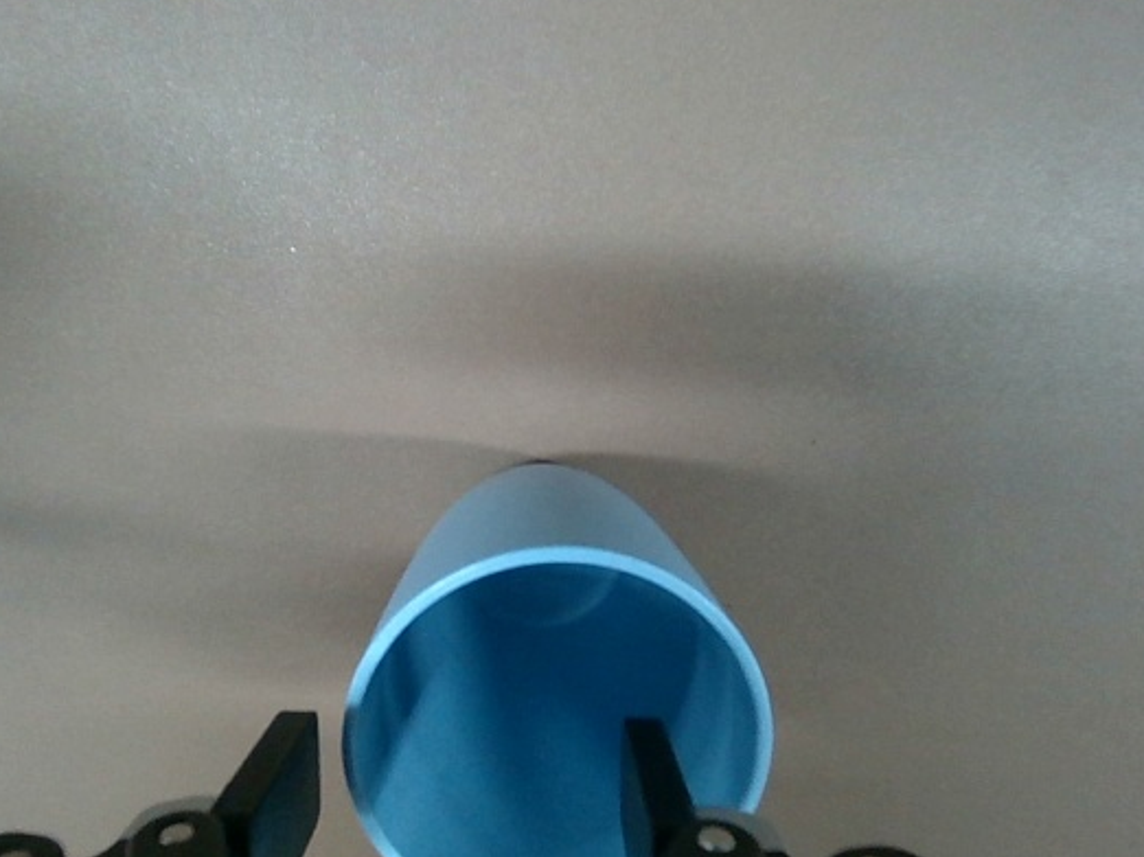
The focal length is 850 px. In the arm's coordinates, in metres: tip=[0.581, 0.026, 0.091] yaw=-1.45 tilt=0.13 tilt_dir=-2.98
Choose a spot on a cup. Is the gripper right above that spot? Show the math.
Cup: pixel (548, 592)
Going straight down, the gripper lands at: (484, 618)
Error right in the picture ≈ 0.018 m
Error up in the picture ≈ 0.003 m
Picture right, in the arm's axes = (cos(yaw), sin(yaw)) = (cos(-1.45), sin(-1.45)) = (0.121, -0.993)
Picture up, in the arm's axes = (-sin(yaw), cos(yaw)) = (0.993, 0.121)
Move = error right × picture right + error up × picture up = 0.018 × (0.121, -0.993) + 0.003 × (0.993, 0.121) = (0.005, -0.018) m
Target = tip + move = (0.581, 0.026) + (0.005, -0.018) = (0.586, 0.008) m
Length of the move = √(0.005² + (-0.018)²) = 0.019 m
Lined up (within 0.02 m)? 0.019 < 0.02, so yes
